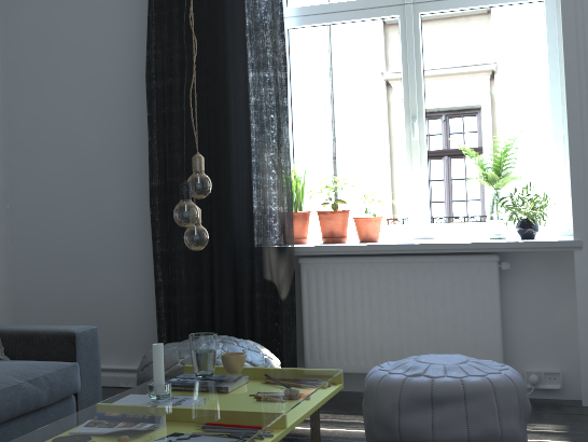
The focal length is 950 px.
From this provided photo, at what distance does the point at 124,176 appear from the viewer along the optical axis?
17.3ft

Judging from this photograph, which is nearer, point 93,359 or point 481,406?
point 481,406

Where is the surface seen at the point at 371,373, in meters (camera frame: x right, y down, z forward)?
(0.29, 0.57, 3.68)

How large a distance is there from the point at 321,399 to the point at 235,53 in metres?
2.34

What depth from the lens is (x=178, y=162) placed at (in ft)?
16.4

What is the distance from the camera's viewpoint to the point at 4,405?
11.0 ft

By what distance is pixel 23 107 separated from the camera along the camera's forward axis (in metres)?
5.45

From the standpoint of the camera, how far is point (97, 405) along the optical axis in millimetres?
9594

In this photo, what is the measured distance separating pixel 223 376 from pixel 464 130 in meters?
4.93

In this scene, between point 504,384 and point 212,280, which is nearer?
point 504,384

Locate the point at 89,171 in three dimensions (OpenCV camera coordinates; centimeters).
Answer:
(-117, -28, 534)

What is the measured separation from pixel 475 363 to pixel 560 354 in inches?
51.9

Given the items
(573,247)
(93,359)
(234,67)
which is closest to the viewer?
(93,359)

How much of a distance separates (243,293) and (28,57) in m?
1.93

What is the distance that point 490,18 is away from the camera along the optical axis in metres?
5.19

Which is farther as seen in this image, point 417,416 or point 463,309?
point 463,309

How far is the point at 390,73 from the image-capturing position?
5.34 meters

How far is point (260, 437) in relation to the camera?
8.60 feet

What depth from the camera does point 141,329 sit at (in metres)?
5.28

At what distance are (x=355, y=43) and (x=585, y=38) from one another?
1.31 metres

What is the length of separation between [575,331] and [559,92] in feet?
4.09

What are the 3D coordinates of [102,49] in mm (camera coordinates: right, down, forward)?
(-1089, -980, 5297)

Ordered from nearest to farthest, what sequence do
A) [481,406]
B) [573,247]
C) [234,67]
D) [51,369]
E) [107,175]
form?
[481,406], [51,369], [573,247], [234,67], [107,175]
